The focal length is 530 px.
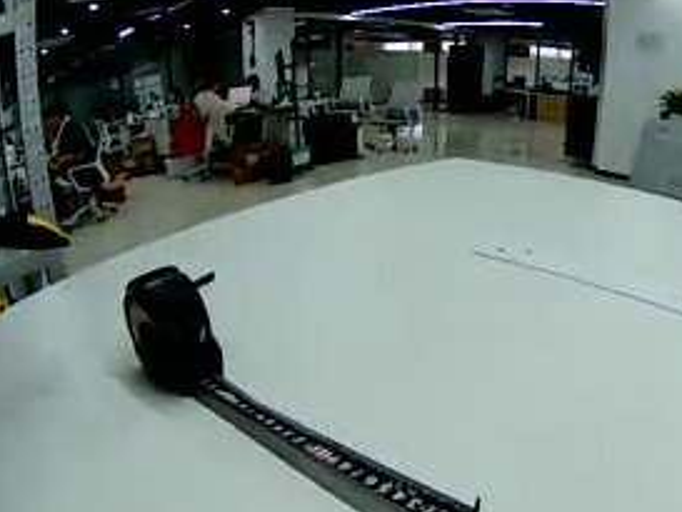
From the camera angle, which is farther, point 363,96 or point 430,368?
point 363,96

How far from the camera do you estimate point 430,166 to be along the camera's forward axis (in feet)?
3.969

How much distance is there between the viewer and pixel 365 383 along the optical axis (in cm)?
37.3

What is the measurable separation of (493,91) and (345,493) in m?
6.710

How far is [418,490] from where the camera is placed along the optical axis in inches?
9.76

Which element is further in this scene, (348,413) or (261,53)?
(261,53)

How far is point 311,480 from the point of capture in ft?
0.924

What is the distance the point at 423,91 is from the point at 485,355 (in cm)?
627.8

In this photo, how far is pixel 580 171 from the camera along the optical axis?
17.059ft

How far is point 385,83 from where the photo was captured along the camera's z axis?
630.2 centimetres

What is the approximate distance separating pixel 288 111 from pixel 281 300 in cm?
488.2

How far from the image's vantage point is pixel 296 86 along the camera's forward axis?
5494 mm

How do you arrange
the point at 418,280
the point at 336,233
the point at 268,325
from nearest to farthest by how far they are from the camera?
the point at 268,325 < the point at 418,280 < the point at 336,233

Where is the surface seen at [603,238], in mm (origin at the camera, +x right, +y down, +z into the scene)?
(358, -39, 674)

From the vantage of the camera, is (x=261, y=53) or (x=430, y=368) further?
(x=261, y=53)

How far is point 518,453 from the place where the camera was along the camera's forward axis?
0.286 metres

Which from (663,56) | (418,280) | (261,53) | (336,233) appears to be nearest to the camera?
(418,280)

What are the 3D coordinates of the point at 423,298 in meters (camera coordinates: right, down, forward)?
(0.079, 0.041, 0.506)

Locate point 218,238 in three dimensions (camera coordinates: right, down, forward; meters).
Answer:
(-0.179, -0.031, 0.767)

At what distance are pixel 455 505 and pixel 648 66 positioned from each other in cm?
597.1

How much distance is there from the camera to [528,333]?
0.428 meters

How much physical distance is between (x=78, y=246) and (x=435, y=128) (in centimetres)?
403.2

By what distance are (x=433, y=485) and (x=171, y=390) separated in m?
0.220
